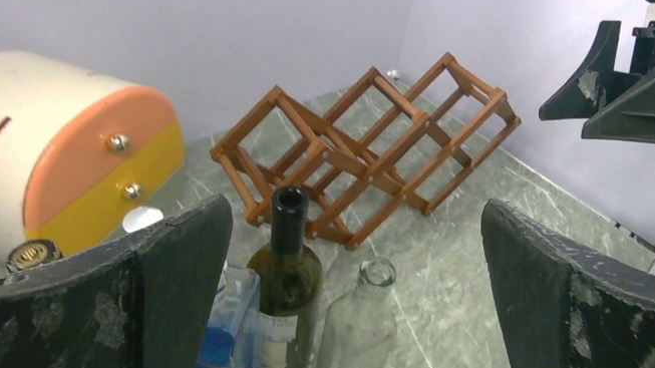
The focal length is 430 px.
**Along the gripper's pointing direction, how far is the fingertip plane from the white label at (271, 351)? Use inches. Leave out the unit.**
1.3

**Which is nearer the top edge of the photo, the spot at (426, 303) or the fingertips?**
the fingertips

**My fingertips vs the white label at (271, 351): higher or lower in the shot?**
higher

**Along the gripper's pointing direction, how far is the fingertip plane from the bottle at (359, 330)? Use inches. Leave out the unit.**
1.3

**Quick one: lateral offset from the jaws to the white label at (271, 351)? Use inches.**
left: 3.6

